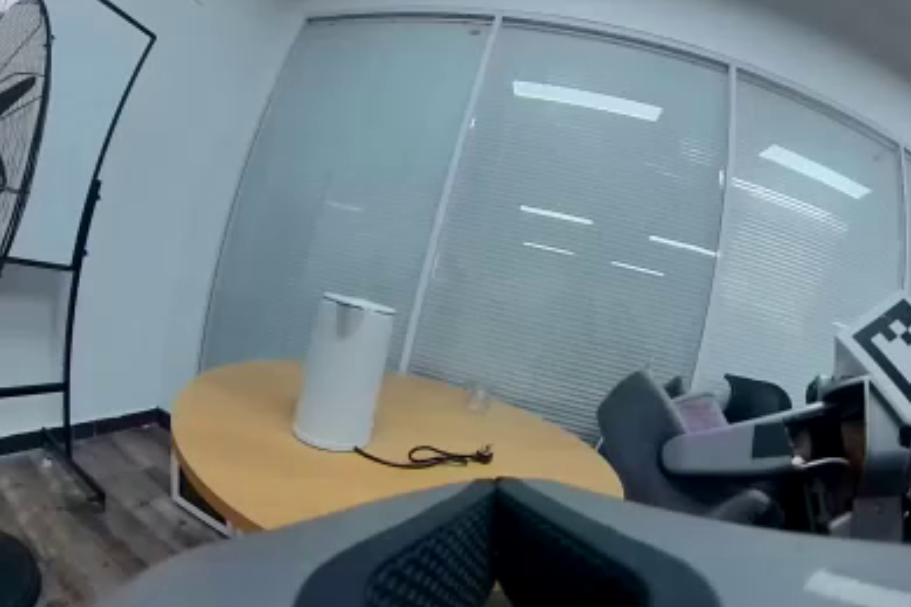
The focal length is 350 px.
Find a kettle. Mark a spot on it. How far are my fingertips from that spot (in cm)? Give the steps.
Where the fingertips would meet: at (527, 472), depth ≈ 11.0 cm
Kettle: at (344, 374), depth ≈ 54.9 cm
Ahead = object depth - fingertip depth = 54.9 - 11.0 = 43.9 cm
Right of the fingertips ≈ -27.0 cm
Down from the fingertips ≈ 5.3 cm
Straight-line distance = √(ahead² + right² + down²) = √(43.9² + (-27.0)² + 5.3²) = 51.8 cm
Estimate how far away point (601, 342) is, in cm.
129.5
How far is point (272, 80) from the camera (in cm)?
147.7
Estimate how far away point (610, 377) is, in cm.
128.6
